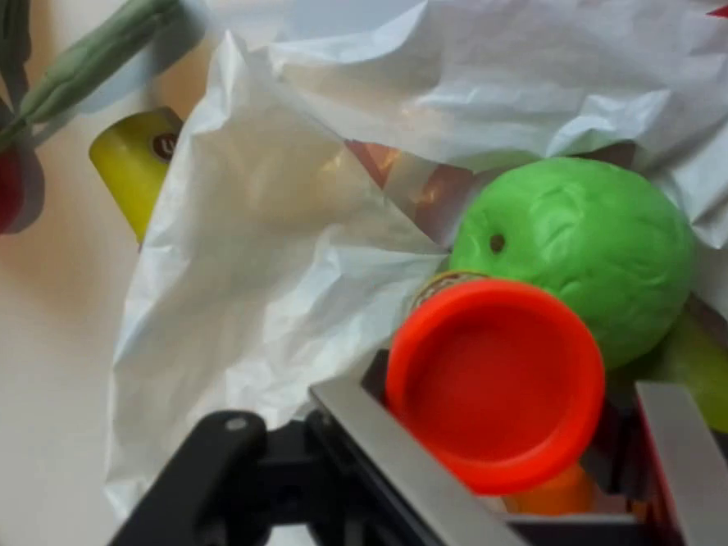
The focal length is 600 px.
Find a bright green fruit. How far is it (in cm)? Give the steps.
Location: (575, 228)
Edge pixels: (488, 185), (681, 308)
Size in pixels = √((681 − 488)² + (308 − 185)²) = 229 px
Actual size ≈ 7.5 cm
Distance from the camera = focal length × actual size / size in pixels = 600 × 7.5 / 229 = 19.7 cm
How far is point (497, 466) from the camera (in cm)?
12.6
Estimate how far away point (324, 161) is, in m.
0.223
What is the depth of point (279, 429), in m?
0.124
